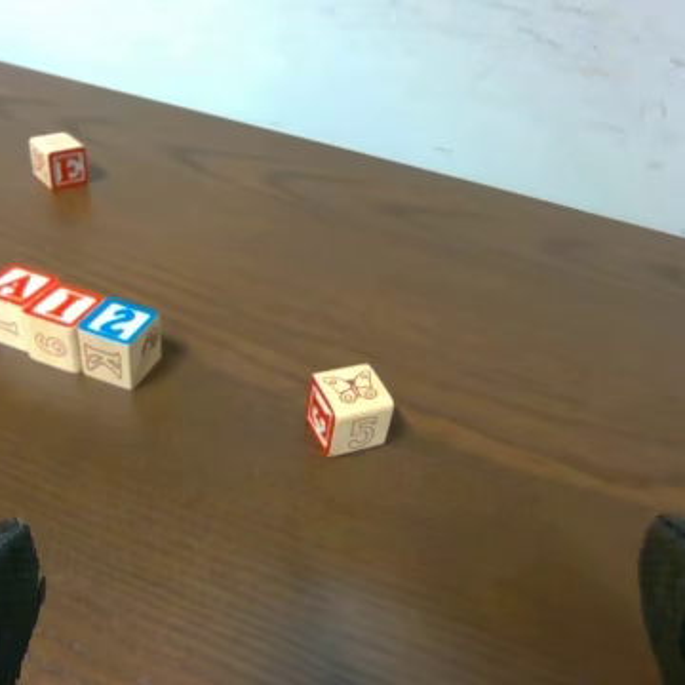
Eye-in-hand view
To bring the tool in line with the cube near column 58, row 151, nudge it left.
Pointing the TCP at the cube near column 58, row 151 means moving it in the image up.
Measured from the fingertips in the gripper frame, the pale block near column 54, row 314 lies 13.4 cm to the left, 4.1 cm down and 20.2 cm forward.
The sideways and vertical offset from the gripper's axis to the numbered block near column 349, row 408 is 0.8 cm to the right and 7.2 cm down.
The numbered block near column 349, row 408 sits 18.4 cm from the gripper's fingertips.
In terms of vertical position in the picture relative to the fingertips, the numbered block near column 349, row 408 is further up.
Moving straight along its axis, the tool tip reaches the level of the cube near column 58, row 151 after 38.5 cm.
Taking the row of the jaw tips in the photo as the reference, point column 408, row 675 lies below it.
